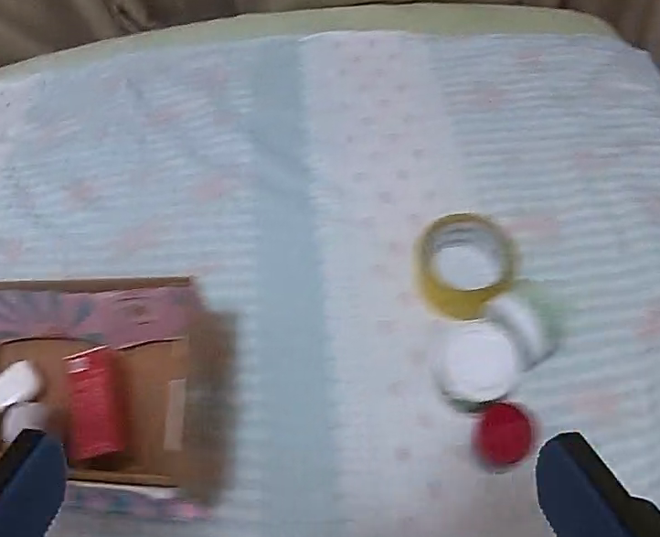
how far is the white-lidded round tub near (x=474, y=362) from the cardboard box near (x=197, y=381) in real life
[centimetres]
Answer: about 21.2 centimeters
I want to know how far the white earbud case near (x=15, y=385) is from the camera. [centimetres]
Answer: about 45.5 centimeters
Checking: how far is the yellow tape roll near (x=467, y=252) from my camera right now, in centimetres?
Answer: about 52.3 centimeters
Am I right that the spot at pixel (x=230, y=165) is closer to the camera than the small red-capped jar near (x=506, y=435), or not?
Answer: no
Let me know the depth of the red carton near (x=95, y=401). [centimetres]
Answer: about 42.9 centimeters
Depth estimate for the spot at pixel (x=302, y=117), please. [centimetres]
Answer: about 63.9 centimeters
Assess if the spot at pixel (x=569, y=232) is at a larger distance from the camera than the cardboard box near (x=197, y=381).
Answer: yes
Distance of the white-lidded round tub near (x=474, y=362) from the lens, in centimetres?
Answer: about 42.1 centimeters
